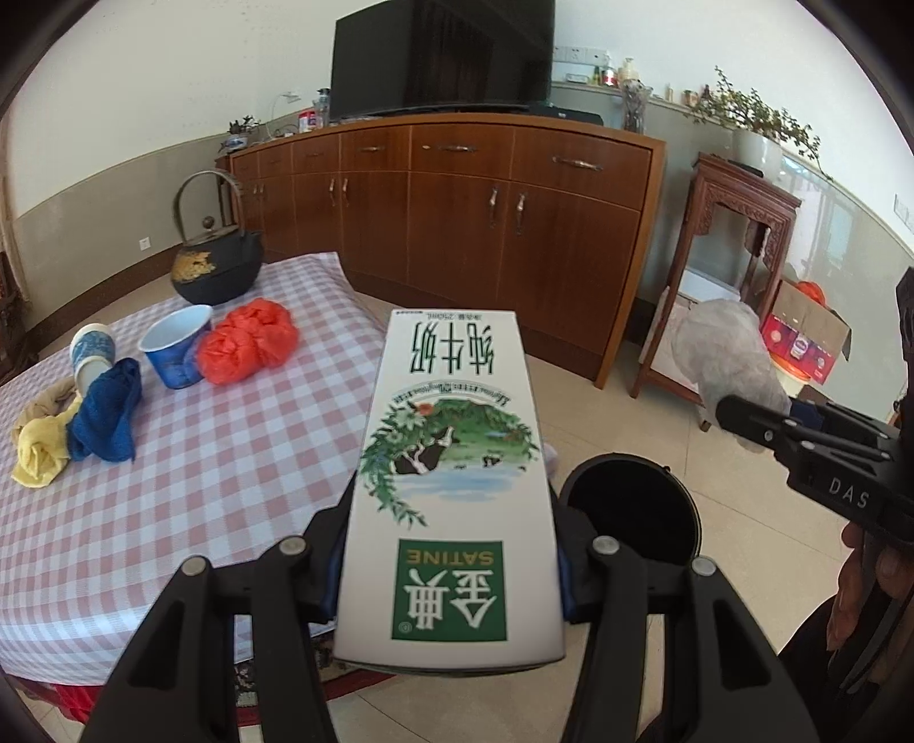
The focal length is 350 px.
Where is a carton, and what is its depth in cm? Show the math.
Pixel: (451, 486)
Opposite edges: (355, 489), (548, 493)
Span in the image = √((548 - 355)² + (493 - 489)²) = 193 px
Physical span ≈ 5.1 cm
Distance = focal length · physical span / span in the image = 350 · 5.1 / 193 = 9.2 cm
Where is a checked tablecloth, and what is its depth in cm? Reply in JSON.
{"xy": [171, 486], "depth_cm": 18.3}
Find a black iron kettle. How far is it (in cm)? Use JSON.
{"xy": [217, 265], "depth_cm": 35.5}
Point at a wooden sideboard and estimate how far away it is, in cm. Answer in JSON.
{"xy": [486, 228], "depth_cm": 99.4}
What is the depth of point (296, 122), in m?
1.520
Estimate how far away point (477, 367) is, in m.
0.118
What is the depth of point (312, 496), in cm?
19.2
